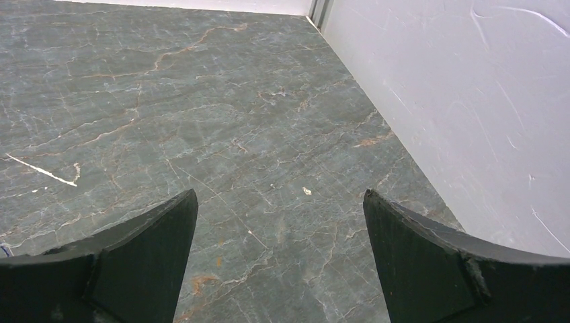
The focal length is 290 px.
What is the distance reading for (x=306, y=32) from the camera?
49.8 centimetres

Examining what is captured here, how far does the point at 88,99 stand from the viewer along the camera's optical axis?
30.2cm

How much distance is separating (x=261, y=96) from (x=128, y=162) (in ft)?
0.56

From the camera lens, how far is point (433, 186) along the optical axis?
12.67 inches

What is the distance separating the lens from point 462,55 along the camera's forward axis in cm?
31.3

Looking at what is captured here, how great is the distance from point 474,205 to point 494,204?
20 millimetres

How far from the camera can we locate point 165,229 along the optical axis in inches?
4.25

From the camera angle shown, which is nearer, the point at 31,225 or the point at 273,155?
the point at 31,225

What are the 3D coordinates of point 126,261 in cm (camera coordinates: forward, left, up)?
(8.1, 4.4, -2.8)

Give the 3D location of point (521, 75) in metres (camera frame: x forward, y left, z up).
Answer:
(0.265, -0.219, 0.080)

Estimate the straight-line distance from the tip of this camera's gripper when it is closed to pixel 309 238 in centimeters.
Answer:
11.6

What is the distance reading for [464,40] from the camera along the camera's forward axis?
12.13 inches

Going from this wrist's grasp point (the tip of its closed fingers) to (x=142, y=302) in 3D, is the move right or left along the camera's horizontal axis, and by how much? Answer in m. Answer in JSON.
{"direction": "left", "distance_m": 0.043}

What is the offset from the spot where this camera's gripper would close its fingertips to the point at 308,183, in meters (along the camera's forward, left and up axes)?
(0.140, -0.026, -0.004)

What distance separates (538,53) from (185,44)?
394mm

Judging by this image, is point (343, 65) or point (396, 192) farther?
point (343, 65)

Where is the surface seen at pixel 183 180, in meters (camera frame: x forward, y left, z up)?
(0.263, 0.091, -0.016)

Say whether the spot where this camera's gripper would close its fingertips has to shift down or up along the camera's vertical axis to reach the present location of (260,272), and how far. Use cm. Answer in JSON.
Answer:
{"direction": "down", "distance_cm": 6.8}

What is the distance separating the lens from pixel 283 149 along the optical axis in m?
0.31

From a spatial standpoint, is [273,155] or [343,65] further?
[343,65]

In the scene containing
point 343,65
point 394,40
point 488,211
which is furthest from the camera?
point 343,65

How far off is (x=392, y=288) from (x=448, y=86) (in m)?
0.30

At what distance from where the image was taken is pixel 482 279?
0.199 feet

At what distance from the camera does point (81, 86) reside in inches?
12.30

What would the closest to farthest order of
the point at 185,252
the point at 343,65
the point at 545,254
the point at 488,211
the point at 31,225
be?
1. the point at 185,252
2. the point at 31,225
3. the point at 545,254
4. the point at 488,211
5. the point at 343,65

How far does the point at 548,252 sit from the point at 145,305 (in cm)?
34.3

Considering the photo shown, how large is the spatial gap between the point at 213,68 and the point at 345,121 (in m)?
0.18
